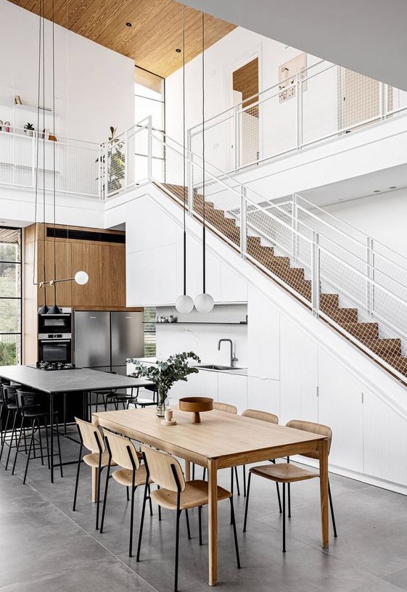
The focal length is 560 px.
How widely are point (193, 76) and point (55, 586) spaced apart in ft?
35.5

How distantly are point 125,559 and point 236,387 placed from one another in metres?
3.51

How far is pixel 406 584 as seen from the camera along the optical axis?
327cm

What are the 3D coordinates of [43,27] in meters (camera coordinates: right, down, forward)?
(-3.05, -5.12, 10.57)

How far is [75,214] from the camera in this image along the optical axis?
9.87 m

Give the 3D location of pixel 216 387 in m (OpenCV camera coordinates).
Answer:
(0.17, 1.20, 7.31)

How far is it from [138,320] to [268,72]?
5.14 metres

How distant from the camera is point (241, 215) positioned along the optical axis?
699 centimetres

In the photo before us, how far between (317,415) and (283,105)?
5.43 m

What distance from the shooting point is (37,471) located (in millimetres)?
5789

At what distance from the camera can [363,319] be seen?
21.9ft

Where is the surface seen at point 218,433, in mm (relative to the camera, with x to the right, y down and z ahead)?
(105, 992, 4008)

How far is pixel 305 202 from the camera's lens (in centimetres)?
762

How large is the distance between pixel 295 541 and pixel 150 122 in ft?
23.1

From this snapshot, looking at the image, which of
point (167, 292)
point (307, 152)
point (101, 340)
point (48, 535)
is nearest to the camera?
point (48, 535)

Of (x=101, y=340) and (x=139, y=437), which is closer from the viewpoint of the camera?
(x=139, y=437)

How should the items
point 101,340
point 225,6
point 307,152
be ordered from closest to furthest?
point 225,6, point 307,152, point 101,340

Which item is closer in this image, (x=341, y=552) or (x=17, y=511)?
(x=341, y=552)

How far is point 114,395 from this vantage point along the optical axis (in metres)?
7.40

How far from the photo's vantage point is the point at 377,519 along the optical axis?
435cm

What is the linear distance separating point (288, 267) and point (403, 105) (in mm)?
2346

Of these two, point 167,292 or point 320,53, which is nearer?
point 320,53

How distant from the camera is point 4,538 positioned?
3998 millimetres
